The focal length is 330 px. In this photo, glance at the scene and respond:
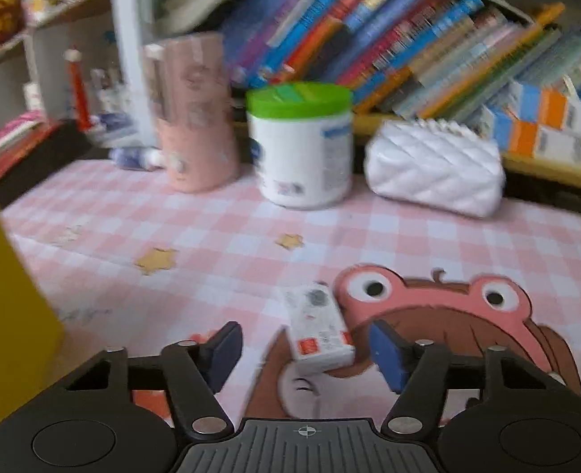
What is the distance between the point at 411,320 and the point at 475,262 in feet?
0.277

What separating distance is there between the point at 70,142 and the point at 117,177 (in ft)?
0.727

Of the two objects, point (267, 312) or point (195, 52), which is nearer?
point (267, 312)

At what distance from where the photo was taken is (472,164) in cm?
24.9

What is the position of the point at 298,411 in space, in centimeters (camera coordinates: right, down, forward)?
(0.3, 8.8, 15.3)

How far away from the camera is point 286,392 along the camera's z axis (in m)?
0.162

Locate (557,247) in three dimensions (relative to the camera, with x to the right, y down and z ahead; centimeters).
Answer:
(24.3, 0.8, 23.3)

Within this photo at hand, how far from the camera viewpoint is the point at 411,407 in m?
0.063

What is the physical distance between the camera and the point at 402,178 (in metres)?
0.276

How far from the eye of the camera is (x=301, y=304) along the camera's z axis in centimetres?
19.3

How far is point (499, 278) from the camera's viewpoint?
213 millimetres

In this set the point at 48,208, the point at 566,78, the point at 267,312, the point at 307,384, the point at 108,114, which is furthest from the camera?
the point at 108,114

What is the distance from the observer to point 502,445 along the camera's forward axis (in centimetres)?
4.5

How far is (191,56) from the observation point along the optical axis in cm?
27.3

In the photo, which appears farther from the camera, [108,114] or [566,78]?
[108,114]

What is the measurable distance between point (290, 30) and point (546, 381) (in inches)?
17.25

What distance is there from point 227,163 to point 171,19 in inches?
9.41

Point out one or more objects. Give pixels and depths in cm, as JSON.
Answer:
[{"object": "small white box", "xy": [318, 325], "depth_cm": 17.9}, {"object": "counter", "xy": [226, 224], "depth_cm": 29.4}]
